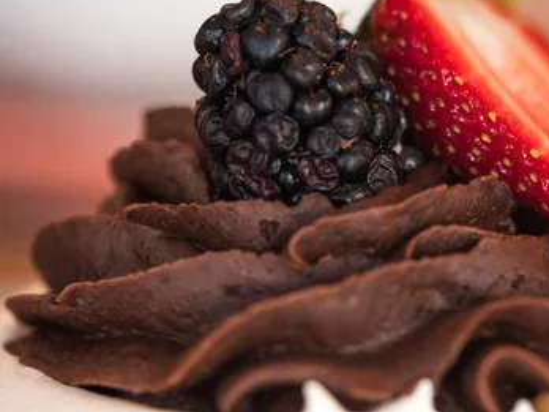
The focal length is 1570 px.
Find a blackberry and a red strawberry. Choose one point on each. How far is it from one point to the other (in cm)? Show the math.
Blackberry: at (295, 104), depth ≈ 14.0 cm
Red strawberry: at (513, 111), depth ≈ 15.2 cm
Offset across the image ≈ 2.0 cm
Depth offset = 15.2 - 14.0 = 1.2 cm
Total distance = √(offset across the image² + depth offset²) = √(2.0² + 1.2²) = 2.3 cm
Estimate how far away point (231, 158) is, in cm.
14.3
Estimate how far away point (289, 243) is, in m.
0.140
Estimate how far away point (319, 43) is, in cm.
14.1
